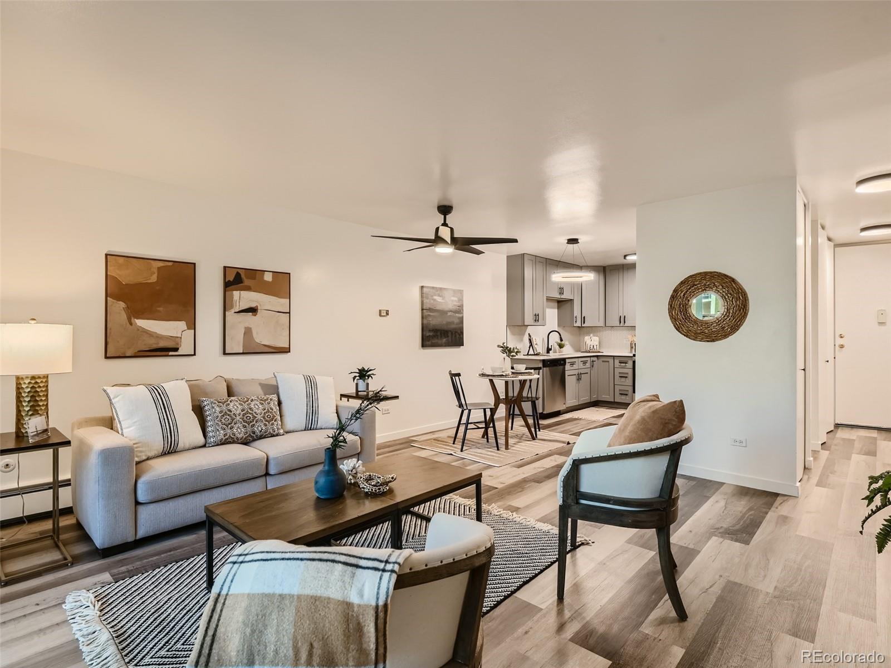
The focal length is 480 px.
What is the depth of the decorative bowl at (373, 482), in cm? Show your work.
Edge pixels: (357, 478), (394, 481)
Real span ≈ 20.0 cm
Span in the image = √((394 - 357)² + (481 - 478)²) = 37 px
Depth = focal length × real span / span in the image = 480 × 20.0 / 37 = 259.5 cm
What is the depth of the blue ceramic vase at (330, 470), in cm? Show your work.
Edge pixels: (329, 446), (328, 499)
Real span ≈ 27.0 cm
Span in the image = √((329 - 328)² + (499 - 446)²) = 53 px
Depth = focal length × real span / span in the image = 480 × 27.0 / 53 = 244.5 cm
